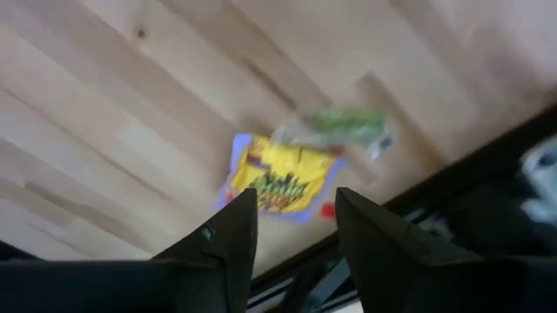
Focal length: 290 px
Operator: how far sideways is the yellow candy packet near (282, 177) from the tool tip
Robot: left 0.007 m
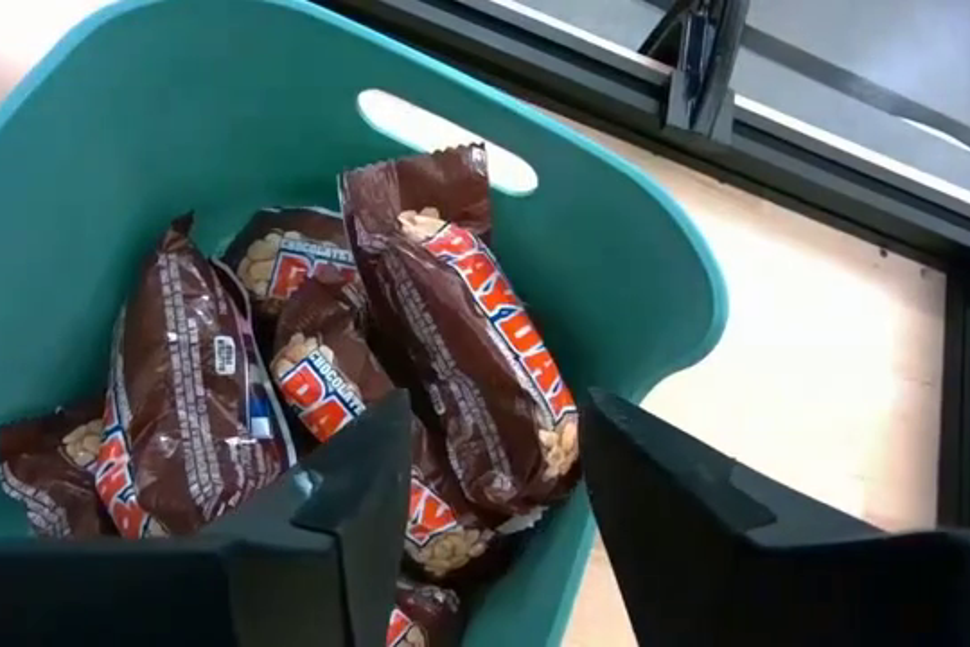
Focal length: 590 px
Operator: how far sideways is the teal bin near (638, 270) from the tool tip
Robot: right 0.033 m
